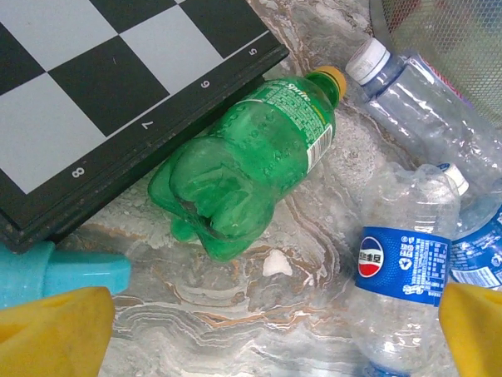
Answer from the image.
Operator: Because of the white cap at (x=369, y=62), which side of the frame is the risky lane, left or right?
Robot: Right
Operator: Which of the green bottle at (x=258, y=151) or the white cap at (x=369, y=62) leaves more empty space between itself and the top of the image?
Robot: The green bottle
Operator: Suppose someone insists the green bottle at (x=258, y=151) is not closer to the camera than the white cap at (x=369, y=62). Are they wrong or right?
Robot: Wrong
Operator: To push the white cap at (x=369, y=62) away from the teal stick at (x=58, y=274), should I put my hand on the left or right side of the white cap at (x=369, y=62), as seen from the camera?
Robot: Left
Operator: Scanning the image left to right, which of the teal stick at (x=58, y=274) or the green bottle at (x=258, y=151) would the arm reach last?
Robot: The green bottle
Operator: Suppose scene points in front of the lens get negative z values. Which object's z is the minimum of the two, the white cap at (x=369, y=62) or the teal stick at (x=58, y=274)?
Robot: The white cap
